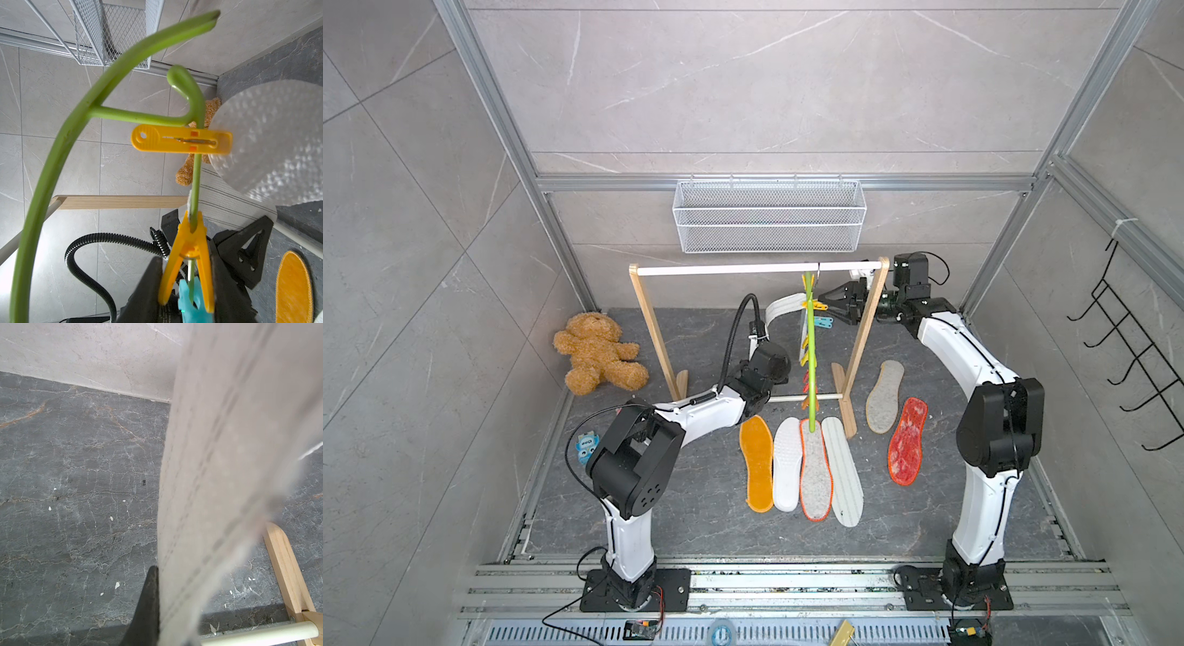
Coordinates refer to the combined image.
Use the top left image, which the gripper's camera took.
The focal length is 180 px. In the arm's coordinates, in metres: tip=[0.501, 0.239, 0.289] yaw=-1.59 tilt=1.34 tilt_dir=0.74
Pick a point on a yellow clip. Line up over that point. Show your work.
Yellow clip: at (187, 246)
Spot straight below the gripper: (190, 265)
Error right in the picture ≈ -0.011 m
Error up in the picture ≈ 0.008 m
Picture right, in the arm's axes = (cos(yaw), sin(yaw)) = (cos(-1.59), sin(-1.59)) = (-0.019, -1.000)
Picture up, in the arm's axes = (-sin(yaw), cos(yaw)) = (1.000, -0.019)
Move = error right · picture right + error up · picture up = -0.011 · (-0.019, -1.000) + 0.008 · (1.000, -0.019) = (0.008, 0.011) m
Target = tip + move = (0.501, 0.239) + (0.008, 0.011) = (0.509, 0.250) m
Length of the move = √(0.008² + 0.011²) = 0.014 m
Lined up before moving (within 0.02 m)? 0.014 < 0.02, so yes
